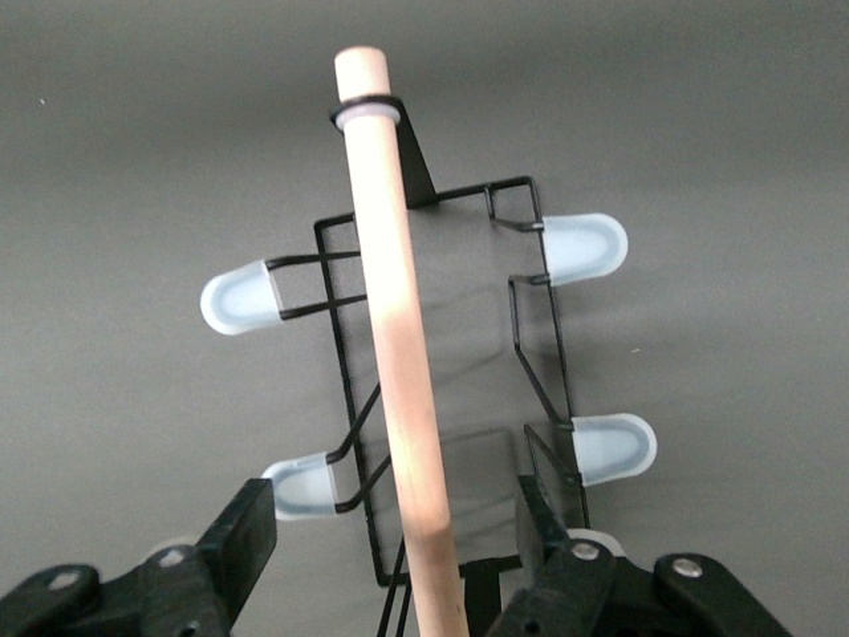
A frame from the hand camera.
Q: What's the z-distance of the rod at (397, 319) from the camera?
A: around 133 millimetres
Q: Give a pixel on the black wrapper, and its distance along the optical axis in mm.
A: not in view
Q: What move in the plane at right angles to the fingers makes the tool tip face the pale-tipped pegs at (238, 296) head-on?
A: left: 47 millimetres; up: 71 millimetres
